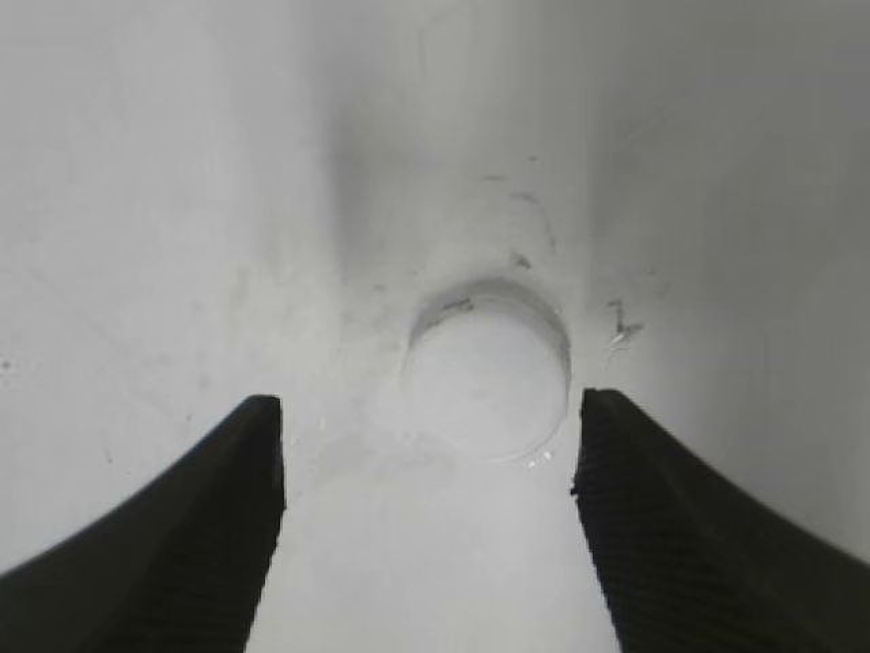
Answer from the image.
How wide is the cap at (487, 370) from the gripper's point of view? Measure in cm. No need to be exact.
It's about 4 cm across.
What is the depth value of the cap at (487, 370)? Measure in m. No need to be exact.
0.15 m from the camera.
